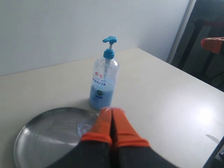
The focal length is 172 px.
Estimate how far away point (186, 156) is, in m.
0.502
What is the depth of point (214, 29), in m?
1.835
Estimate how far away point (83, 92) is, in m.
0.682
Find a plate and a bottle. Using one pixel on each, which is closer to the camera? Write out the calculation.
Plate: pixel (49, 134), depth ~ 49.3 cm
Bottle: pixel (104, 80), depth ~ 54.9 cm
Compare the depths: 49.3 < 54.9
Closer to the camera: plate
